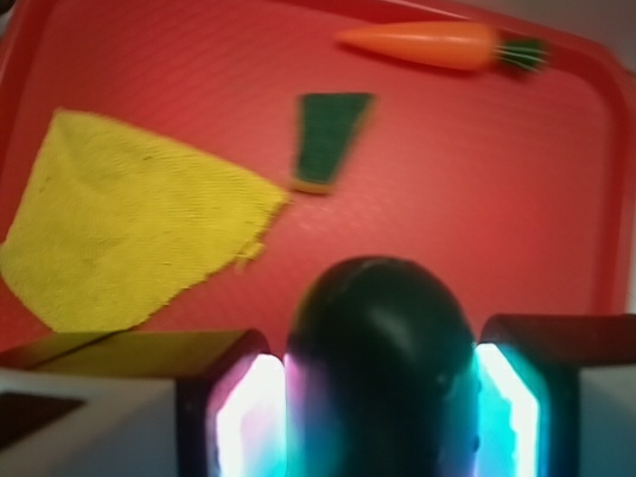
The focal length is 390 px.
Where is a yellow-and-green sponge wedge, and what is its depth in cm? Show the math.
Position in the image: (326, 137)
Edge pixels: (329, 183), (336, 94)
Span in the image = √((336 − 329)² + (183 − 94)²) = 89 px
Real span ≈ 5.4 cm
Distance = focal length × real span ÷ span in the image = 390 × 5.4 ÷ 89 = 23.7 cm
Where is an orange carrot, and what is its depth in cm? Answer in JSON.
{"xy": [433, 45], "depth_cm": 23.0}
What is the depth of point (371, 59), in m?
0.238
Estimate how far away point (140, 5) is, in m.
0.221
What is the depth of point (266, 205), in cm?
22.5
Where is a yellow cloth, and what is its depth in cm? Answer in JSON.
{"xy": [125, 214], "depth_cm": 21.6}
